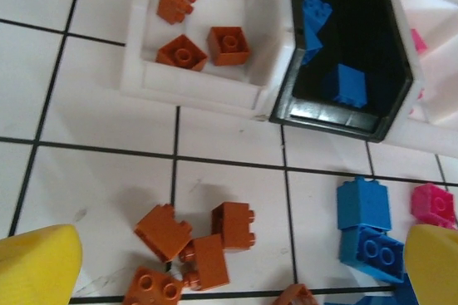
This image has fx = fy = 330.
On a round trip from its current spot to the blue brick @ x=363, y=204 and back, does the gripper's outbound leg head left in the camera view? no
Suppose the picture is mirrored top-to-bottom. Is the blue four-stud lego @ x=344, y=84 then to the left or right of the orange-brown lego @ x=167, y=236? right
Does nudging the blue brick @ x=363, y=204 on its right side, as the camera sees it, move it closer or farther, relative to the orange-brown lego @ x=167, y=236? closer
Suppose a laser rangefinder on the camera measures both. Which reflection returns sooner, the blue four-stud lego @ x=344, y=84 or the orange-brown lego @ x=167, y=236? the orange-brown lego
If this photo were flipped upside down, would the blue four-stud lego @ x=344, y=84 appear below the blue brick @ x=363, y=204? yes
